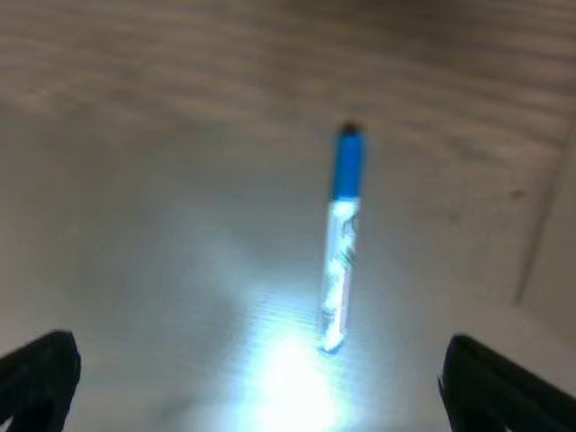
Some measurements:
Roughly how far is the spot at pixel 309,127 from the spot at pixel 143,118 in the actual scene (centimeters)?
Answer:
Estimated: 10.7 cm.
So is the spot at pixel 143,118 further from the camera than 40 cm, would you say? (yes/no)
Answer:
No
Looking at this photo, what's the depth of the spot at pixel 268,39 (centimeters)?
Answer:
Its depth is about 23.4 cm.
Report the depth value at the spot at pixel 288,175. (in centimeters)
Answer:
Roughly 24.9 cm.
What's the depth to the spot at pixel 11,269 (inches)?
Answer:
Roughly 10.6 in from the viewpoint.
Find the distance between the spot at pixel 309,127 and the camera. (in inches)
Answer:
I'd say 9.6 in.
